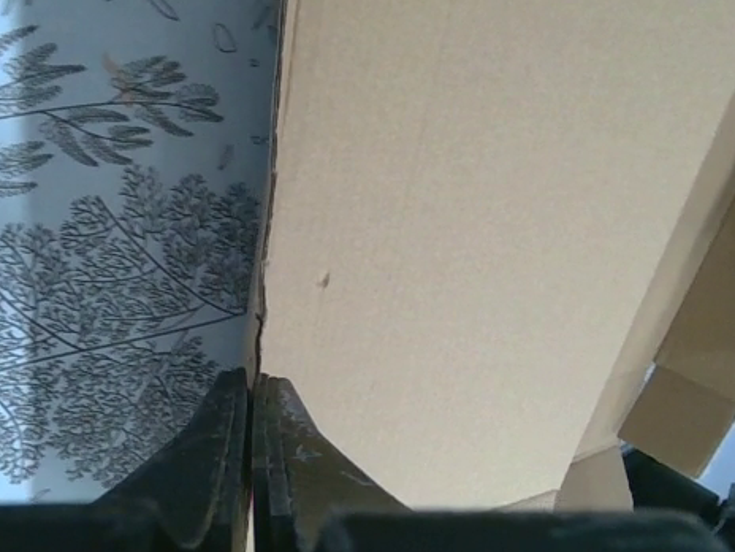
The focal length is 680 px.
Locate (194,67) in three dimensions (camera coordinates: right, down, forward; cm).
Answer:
(-4.5, -5.3, 17.1)

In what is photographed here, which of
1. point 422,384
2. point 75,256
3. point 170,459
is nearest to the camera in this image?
point 170,459

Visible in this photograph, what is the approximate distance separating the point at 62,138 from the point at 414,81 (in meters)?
0.101

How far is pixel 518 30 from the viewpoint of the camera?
22.2 cm

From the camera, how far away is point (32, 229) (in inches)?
6.14

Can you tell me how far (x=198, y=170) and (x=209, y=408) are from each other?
0.090m

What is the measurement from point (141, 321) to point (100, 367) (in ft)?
0.058

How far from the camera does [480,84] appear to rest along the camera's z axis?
222mm

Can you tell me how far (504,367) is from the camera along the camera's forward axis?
30.3cm

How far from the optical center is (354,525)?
1.28 inches

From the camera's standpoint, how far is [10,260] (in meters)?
0.155

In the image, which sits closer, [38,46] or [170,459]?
[170,459]

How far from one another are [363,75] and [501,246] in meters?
0.099

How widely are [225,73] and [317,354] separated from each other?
0.313 feet

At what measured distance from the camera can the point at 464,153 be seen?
230 mm

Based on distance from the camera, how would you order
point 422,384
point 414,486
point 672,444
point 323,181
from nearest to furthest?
point 323,181 → point 422,384 → point 414,486 → point 672,444

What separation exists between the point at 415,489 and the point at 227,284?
148 millimetres

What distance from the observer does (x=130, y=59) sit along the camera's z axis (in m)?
0.158

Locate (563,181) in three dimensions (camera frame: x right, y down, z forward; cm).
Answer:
(7.2, -3.5, 27.0)

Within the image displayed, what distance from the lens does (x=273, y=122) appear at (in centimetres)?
18.3

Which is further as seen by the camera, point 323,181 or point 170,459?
point 323,181

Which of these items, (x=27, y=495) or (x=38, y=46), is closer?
(x=38, y=46)

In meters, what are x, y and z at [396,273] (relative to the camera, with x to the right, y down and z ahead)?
(0.009, -0.001, 0.235)
